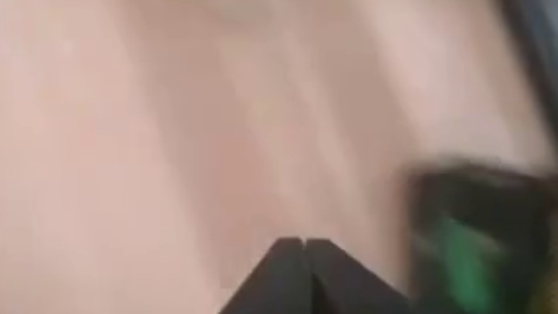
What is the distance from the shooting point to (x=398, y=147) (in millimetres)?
352

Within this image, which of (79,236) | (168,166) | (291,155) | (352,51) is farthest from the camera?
(352,51)

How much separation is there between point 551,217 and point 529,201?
1.3 cm

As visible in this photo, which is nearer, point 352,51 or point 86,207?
point 86,207

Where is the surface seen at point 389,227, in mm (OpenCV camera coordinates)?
(58, 37, 339)

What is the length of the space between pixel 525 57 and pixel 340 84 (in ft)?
0.451

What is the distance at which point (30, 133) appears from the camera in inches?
10.70

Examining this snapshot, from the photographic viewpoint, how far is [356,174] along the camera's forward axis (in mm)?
337

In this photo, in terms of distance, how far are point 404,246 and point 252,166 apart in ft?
0.312

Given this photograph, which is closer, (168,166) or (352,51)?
(168,166)

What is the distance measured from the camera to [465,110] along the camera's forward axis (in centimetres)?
37.7

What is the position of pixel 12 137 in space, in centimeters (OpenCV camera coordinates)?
(-11.5, -0.8, 26.8)

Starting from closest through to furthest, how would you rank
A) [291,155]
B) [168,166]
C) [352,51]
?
[168,166]
[291,155]
[352,51]

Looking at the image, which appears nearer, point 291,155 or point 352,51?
point 291,155

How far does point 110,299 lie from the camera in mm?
272

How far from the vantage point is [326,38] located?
347 mm

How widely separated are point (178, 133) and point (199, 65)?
0.037m

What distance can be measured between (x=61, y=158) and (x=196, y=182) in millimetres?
63

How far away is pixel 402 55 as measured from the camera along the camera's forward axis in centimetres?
36.6

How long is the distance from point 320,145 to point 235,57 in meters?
0.064

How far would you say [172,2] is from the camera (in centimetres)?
31.4

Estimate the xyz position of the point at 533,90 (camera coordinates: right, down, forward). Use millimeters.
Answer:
(159, -41, 402)

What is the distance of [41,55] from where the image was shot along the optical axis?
0.281m
